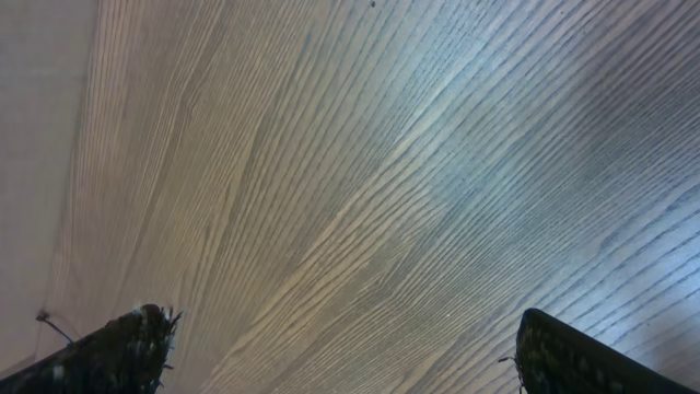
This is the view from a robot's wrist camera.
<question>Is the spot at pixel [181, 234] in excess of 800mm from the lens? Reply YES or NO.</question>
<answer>NO</answer>
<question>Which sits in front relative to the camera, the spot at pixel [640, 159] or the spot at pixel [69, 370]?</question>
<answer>The spot at pixel [69, 370]</answer>
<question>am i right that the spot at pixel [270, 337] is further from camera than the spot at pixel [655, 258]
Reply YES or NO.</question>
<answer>YES</answer>
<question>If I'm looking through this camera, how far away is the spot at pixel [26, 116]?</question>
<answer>446mm</answer>
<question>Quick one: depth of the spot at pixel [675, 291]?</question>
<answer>249mm</answer>
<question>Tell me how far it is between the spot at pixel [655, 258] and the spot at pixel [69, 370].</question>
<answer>326mm</answer>
